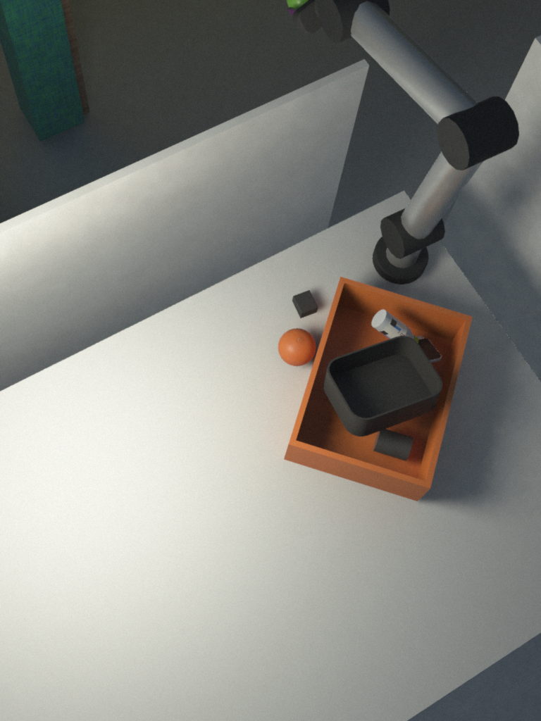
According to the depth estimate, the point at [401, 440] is 2.0 m from the camera.
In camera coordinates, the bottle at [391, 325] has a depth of 2.0 m.
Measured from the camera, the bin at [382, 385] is 2.0 m away.
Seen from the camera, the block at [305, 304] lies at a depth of 2.1 m.
